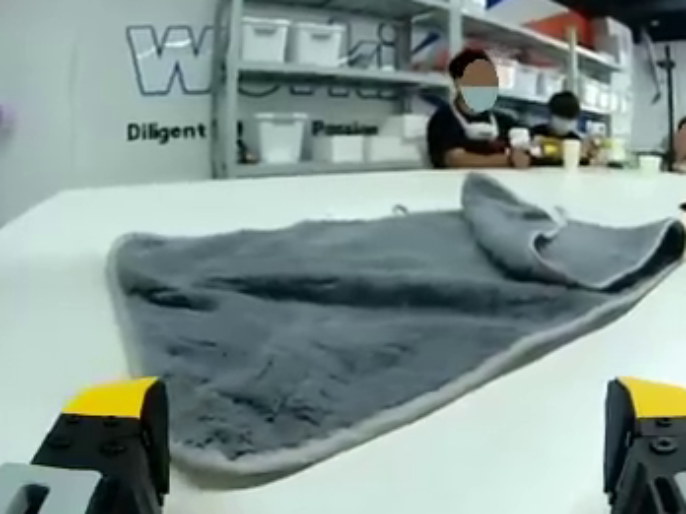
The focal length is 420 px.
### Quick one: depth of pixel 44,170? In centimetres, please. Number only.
207.1

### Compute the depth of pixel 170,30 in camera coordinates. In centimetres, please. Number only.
228.6

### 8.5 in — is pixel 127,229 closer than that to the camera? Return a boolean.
false

